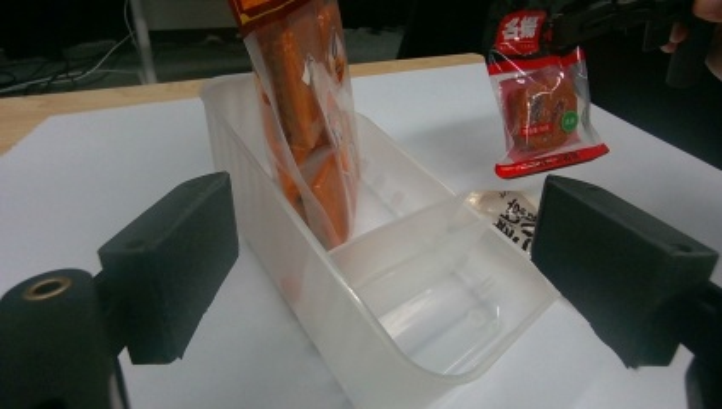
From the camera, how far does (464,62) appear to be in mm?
691

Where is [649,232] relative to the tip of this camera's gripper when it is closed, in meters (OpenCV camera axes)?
(0.046, -0.001, -0.041)

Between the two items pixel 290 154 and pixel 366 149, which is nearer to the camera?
pixel 290 154

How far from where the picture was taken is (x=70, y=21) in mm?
1621

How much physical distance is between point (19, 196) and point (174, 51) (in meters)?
1.946

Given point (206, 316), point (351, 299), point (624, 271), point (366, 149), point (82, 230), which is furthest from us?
point (366, 149)

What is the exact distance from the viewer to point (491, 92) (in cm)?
56.4

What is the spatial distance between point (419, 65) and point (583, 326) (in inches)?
19.39

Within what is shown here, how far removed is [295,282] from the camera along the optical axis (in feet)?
0.662

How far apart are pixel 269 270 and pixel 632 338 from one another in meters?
0.204

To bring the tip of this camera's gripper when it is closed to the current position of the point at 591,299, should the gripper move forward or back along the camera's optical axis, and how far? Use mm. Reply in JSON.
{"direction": "back", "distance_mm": 29}

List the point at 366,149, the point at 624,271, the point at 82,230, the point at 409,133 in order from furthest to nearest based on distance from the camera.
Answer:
1. the point at 409,133
2. the point at 366,149
3. the point at 82,230
4. the point at 624,271

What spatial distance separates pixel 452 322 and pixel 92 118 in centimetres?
36.4

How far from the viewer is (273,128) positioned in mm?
164

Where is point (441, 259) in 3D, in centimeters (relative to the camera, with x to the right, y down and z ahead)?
(5.6, 3.8, 24.8)

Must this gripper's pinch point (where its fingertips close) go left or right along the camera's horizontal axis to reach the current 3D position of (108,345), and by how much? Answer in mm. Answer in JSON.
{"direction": "left", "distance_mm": 46}

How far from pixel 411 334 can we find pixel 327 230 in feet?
0.311

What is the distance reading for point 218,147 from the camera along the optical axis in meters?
0.243

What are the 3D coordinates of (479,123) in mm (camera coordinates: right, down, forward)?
(157, -104, 480)

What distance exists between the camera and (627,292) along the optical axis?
74 millimetres

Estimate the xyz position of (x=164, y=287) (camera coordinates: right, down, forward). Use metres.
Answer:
(-0.036, 0.015, 0.067)

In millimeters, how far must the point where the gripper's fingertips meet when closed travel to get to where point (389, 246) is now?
118

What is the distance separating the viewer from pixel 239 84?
26.0 cm

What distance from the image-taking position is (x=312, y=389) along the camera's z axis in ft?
0.668

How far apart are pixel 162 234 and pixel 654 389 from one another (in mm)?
319

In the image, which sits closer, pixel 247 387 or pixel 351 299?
pixel 351 299

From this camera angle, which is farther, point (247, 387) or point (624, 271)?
point (247, 387)
